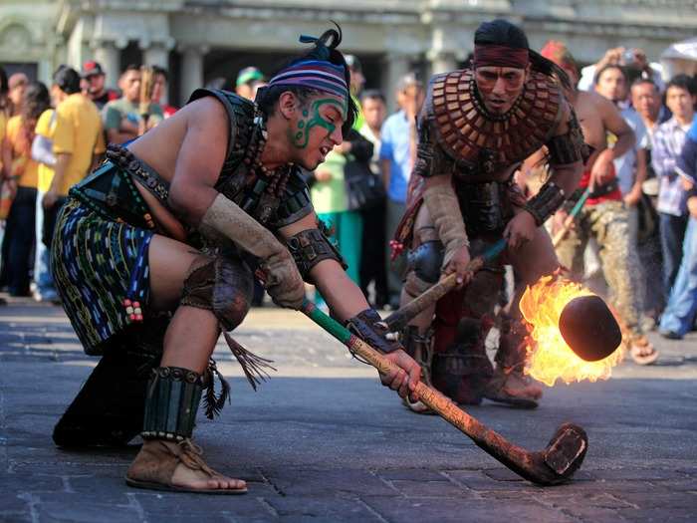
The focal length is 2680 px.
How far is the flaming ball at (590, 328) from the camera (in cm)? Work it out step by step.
Opposite edges: (571, 299), (607, 357)
Real span ≈ 23.1 cm
Apparent span = √((607 - 571)² + (357 - 299)²) = 68 px
Depth = focal length × real span / apparent span = 2680 × 23.1 / 68 = 910.4 cm
